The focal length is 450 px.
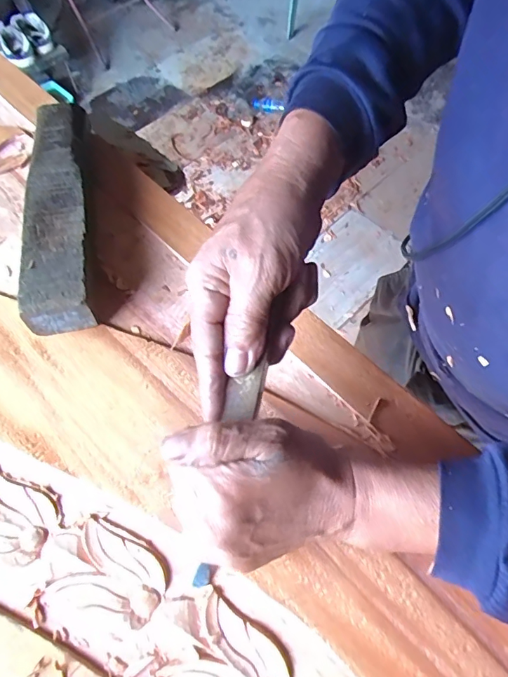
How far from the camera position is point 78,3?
2.040m

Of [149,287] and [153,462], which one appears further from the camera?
[149,287]

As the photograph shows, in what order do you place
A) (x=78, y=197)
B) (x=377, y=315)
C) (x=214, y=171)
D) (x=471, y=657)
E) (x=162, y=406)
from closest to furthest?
(x=471, y=657) → (x=162, y=406) → (x=78, y=197) → (x=377, y=315) → (x=214, y=171)

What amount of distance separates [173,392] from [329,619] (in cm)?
19.6

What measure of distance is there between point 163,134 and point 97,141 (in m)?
1.551

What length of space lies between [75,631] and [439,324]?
0.338 metres

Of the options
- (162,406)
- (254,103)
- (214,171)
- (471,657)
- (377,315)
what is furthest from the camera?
(254,103)

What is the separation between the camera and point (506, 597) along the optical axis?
258 millimetres

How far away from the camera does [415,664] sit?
0.282 metres

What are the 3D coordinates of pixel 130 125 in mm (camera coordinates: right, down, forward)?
(-529, -917, 1932)

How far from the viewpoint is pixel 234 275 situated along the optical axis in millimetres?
268

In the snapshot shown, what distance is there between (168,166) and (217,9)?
7.832ft

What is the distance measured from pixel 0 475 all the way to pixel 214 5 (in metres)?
2.760

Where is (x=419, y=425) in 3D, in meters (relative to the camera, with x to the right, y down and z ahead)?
(0.131, 0.068, 0.355)

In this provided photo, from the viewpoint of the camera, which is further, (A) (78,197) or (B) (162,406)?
(A) (78,197)

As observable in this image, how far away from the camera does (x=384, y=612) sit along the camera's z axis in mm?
295

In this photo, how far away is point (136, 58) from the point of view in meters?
2.110

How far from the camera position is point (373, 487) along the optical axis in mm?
276

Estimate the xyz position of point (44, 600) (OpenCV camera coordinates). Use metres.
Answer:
(-0.140, 0.176, 0.301)

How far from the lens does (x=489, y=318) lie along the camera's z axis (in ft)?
0.982

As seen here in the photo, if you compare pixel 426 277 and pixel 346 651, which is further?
pixel 426 277

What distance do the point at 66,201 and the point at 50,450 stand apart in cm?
22.4

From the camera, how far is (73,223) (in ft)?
1.322
